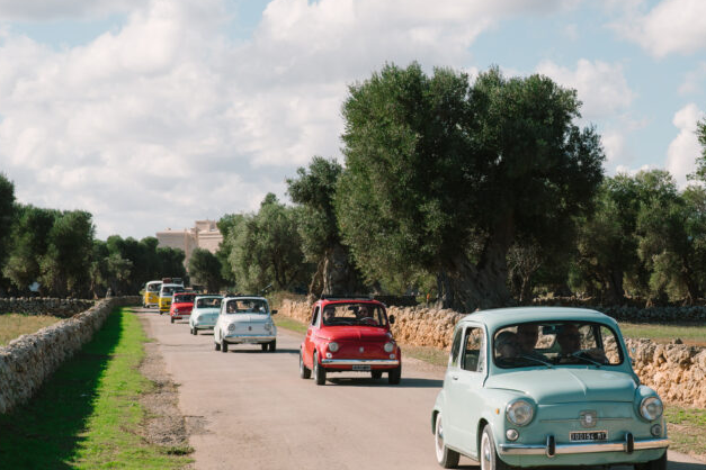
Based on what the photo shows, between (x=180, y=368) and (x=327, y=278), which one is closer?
(x=180, y=368)

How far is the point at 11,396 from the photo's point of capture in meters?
15.4

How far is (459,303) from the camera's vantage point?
4145 centimetres

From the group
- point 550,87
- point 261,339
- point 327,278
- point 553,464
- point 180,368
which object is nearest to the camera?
point 553,464

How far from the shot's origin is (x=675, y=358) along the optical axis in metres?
17.7

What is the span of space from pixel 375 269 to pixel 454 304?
6.21 m

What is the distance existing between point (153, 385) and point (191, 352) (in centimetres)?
1092

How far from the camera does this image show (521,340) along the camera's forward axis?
10.5 m

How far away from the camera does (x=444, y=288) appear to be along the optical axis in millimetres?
43049

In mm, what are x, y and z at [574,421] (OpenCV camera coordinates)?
(2073, 1742, 9130)

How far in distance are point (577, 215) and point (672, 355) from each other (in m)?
22.6

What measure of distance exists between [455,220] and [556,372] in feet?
82.4

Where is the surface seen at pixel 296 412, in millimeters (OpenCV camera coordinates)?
(-910, 2884, 16130)

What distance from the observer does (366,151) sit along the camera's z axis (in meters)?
35.9

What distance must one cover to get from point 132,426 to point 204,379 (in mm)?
7882

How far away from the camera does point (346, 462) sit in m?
11.3

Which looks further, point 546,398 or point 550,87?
point 550,87

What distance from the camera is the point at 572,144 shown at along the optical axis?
3812 centimetres

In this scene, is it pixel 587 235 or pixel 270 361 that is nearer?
pixel 270 361

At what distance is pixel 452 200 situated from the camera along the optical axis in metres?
35.1

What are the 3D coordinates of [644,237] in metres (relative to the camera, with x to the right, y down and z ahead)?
(20.75, 0.20, 69.35)

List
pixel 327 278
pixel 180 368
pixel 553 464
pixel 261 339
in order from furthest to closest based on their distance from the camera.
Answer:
pixel 327 278 → pixel 261 339 → pixel 180 368 → pixel 553 464

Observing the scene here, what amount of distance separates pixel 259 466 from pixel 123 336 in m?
30.4
